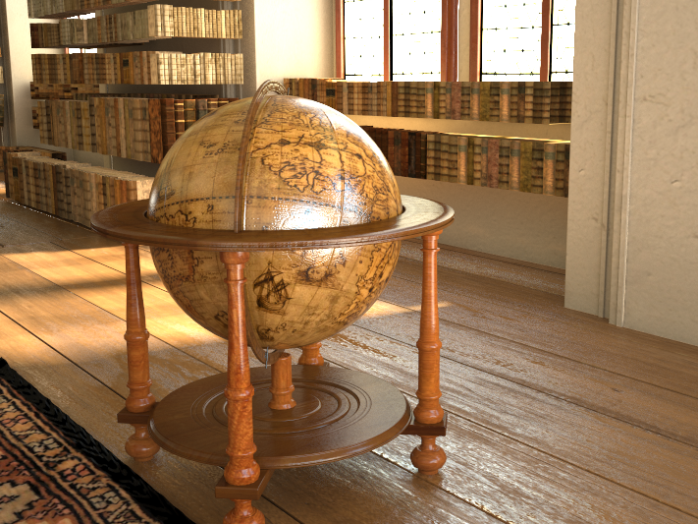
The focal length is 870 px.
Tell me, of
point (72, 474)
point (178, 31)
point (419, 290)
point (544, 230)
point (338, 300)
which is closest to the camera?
point (338, 300)

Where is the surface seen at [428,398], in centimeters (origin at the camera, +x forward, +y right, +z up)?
(317, 29, -50)

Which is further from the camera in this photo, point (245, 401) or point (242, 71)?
point (242, 71)

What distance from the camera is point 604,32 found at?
16.6 feet

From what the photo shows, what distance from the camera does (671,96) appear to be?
4.65 metres

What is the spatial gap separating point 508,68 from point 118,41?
4.09m

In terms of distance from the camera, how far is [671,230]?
4.76 metres

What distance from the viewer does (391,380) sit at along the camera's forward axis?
4.26 meters

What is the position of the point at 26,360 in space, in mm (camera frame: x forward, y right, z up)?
(4674, -1688, -513)

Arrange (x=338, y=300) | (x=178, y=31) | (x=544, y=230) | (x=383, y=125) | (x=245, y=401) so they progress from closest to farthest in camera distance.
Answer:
(x=245, y=401) → (x=338, y=300) → (x=544, y=230) → (x=178, y=31) → (x=383, y=125)

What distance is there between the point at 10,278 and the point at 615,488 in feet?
16.3

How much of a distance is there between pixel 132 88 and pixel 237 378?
8.46m

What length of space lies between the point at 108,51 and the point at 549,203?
6529 mm

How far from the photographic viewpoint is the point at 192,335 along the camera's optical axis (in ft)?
16.7

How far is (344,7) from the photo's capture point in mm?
8538

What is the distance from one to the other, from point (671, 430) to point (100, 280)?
4.36 m

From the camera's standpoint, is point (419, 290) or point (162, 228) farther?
point (419, 290)

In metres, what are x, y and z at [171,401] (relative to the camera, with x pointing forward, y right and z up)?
(3.37, -0.67, -0.53)

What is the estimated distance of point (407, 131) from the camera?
7242mm

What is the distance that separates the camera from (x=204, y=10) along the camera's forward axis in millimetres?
7914

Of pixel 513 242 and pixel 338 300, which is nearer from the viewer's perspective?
pixel 338 300

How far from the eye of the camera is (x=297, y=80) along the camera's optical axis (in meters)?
8.22

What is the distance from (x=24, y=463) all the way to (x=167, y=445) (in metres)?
0.71
